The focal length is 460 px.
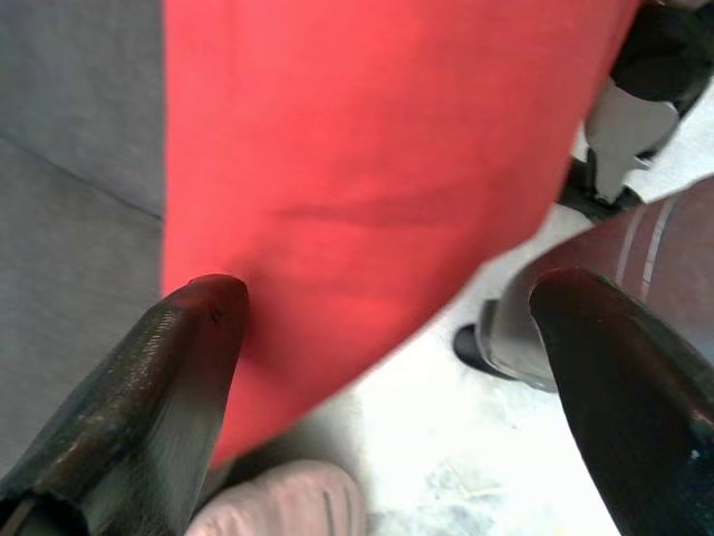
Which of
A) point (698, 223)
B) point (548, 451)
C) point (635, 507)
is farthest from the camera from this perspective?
point (548, 451)

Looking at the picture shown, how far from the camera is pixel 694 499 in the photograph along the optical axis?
6.1 cm

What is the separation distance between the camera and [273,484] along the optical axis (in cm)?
50.1

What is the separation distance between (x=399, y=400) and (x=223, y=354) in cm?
62.3

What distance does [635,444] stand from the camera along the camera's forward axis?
2.71 inches

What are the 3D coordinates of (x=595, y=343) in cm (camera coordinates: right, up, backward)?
(4.1, -1.3, -7.9)

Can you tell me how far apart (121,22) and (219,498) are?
1.381ft

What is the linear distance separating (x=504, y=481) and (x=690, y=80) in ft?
1.749

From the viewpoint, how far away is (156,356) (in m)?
0.065

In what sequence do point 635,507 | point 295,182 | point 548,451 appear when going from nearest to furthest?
point 635,507
point 295,182
point 548,451

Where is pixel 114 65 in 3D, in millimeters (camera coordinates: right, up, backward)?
(-182, 151, -331)

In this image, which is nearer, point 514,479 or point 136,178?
point 136,178

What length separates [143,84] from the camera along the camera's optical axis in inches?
12.94

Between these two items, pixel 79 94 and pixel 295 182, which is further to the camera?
pixel 79 94

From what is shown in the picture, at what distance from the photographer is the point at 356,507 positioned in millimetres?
570

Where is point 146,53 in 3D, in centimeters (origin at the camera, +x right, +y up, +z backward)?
(-15.6, 15.8, -32.8)

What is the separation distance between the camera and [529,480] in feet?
2.047

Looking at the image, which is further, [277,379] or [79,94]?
[79,94]

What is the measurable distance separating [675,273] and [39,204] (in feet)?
1.313

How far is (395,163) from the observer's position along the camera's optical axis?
0.094 metres

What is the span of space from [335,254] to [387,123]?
29mm

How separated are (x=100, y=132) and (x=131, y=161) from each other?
3.2cm

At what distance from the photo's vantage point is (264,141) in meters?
0.091
